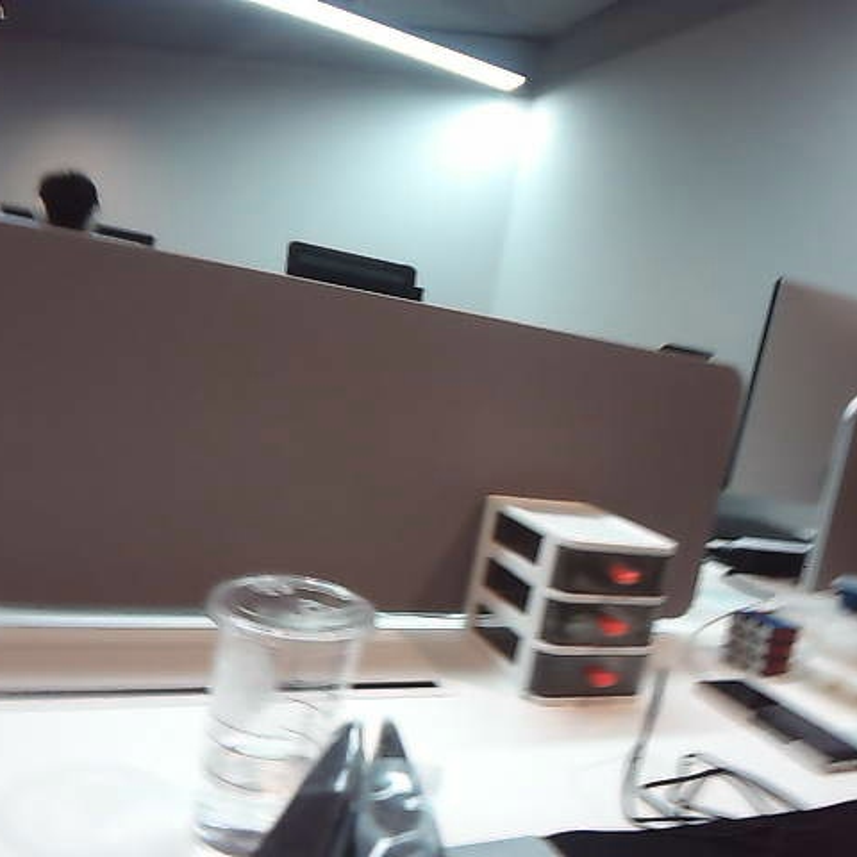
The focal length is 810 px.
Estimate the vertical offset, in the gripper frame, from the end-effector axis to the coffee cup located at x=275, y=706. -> Down 26.0 centimeters.
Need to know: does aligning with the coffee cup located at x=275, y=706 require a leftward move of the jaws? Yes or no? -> Yes.
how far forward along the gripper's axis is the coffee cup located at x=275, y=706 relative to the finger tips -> 24.3 centimeters.
